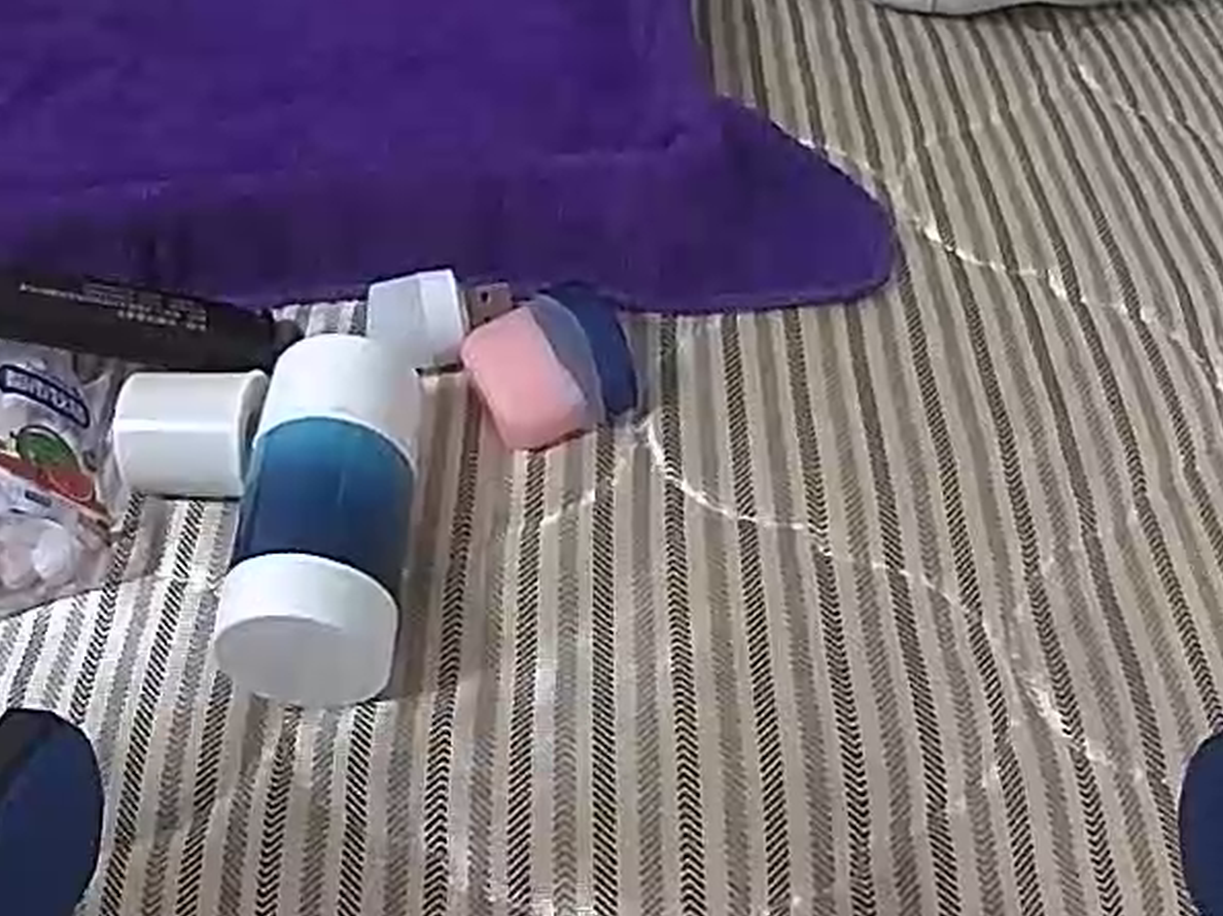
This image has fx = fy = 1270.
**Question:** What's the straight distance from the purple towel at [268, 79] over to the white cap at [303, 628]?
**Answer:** That's roughly 22.6 cm.

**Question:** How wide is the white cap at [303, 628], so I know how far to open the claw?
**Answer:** Approximately 3.5 cm.

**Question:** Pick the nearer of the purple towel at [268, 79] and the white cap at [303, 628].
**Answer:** That's the white cap.

